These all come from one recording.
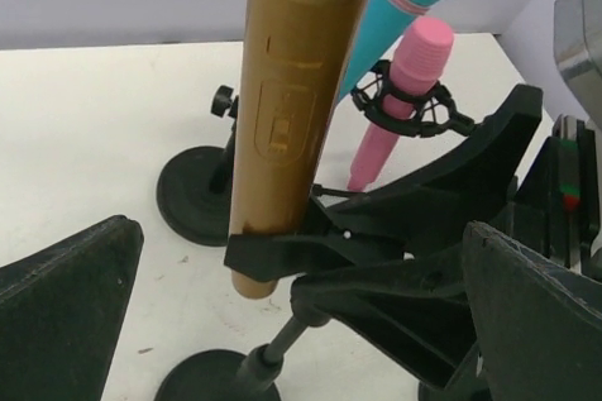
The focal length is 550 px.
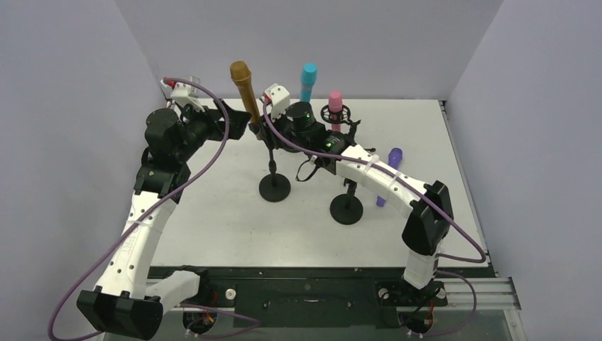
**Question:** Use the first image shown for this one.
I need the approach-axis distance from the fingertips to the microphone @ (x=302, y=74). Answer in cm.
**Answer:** 4.5

